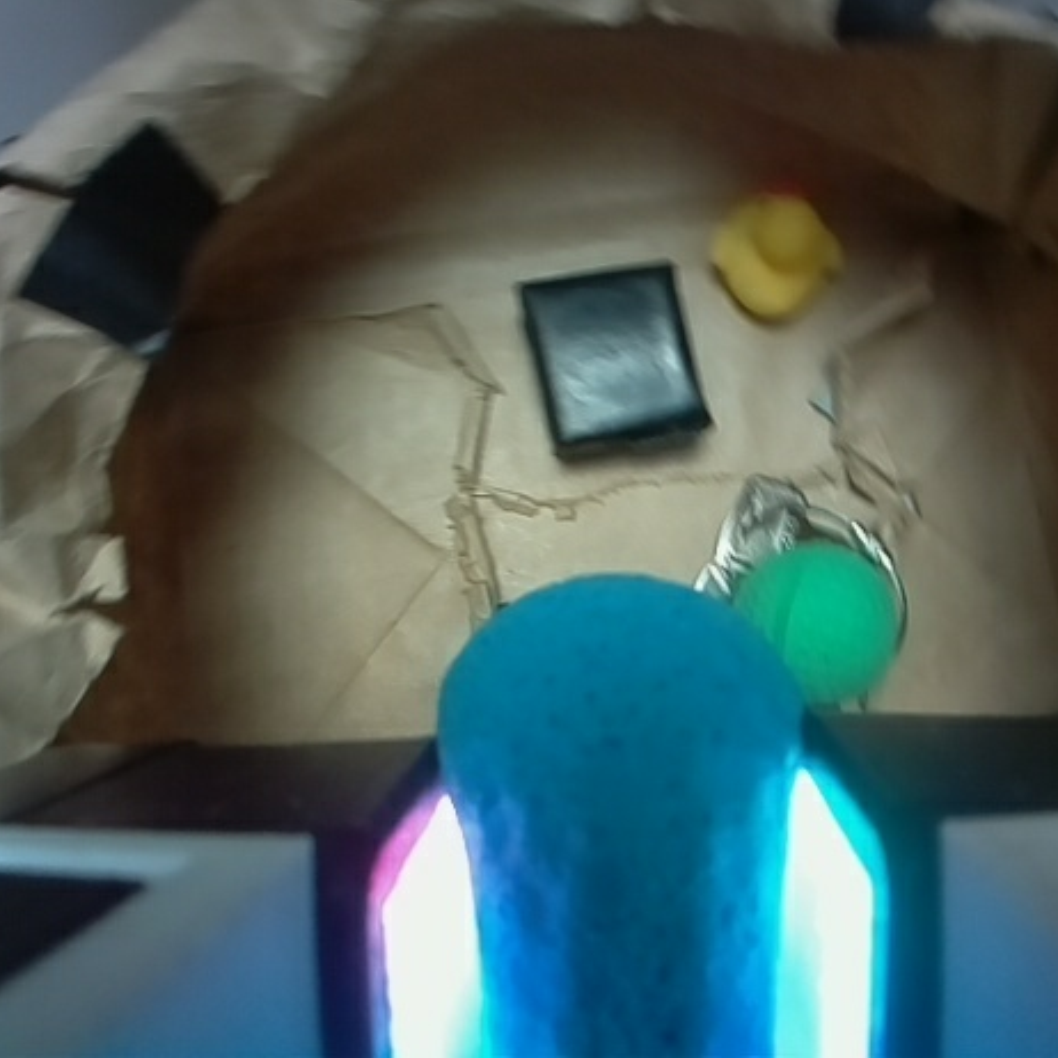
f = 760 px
Q1. How wide is the yellow rubber duck at (775, 255) where the fingers would close on it, in inches? Reply in plain English.
A1. Maybe 1.4 inches.

Q2. Depth estimate for the yellow rubber duck at (775, 255), please. [inches] Reply in plain English.
A2. That's 8.7 inches.

